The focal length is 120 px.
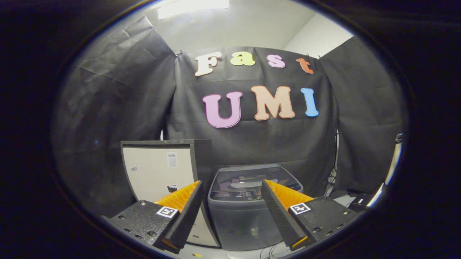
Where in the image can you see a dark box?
[360, 201]

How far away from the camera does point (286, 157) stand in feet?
2.573

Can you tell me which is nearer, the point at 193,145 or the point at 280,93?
the point at 193,145

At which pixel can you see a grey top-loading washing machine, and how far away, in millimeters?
(248, 212), 327 millimeters

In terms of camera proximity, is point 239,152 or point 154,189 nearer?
point 154,189

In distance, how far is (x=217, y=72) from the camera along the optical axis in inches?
31.62

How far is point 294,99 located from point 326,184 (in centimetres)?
98.4

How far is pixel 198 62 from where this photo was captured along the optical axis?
818 mm

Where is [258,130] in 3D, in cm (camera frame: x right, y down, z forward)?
(16.9, -3.0, 78.7)

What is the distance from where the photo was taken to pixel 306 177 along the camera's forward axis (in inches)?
30.83

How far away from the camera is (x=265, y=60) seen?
0.813m

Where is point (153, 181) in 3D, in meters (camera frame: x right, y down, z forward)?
(-0.310, 0.210, 0.343)

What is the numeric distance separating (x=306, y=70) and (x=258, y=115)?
789mm

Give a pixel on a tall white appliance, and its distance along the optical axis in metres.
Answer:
(158, 172), 0.343 metres

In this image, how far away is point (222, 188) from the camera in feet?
1.414

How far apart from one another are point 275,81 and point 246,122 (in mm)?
451

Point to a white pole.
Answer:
(394, 158)

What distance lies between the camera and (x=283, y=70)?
0.803 m

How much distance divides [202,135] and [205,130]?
0.148 feet

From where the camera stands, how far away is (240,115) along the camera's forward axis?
78.6 cm
